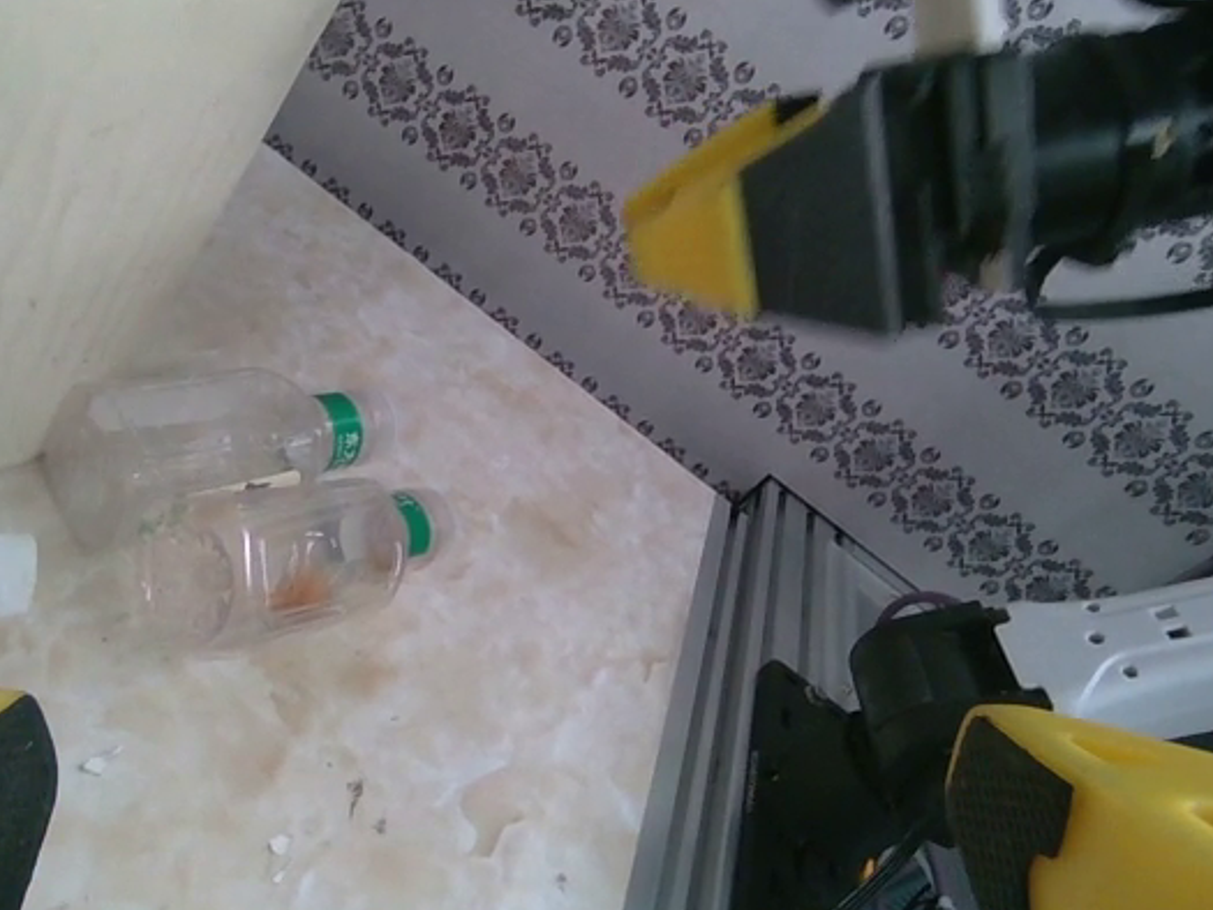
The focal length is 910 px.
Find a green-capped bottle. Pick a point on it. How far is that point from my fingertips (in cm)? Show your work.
Where the fingertips would meet: at (500, 743), depth ~ 9.4 cm
Green-capped bottle: at (135, 444), depth ~ 37.1 cm
Ahead = object depth - fingertip depth = 37.1 - 9.4 = 27.7 cm
Right of the fingertips ~ -14.7 cm
Down from the fingertips ~ -2.1 cm
Distance = sqrt(ahead**2 + right**2 + down**2) = sqrt(27.7**2 + (-14.7)**2 + (-2.1)**2) = 31.4 cm
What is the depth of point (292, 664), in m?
0.390
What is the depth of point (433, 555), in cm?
44.1
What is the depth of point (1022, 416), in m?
0.663
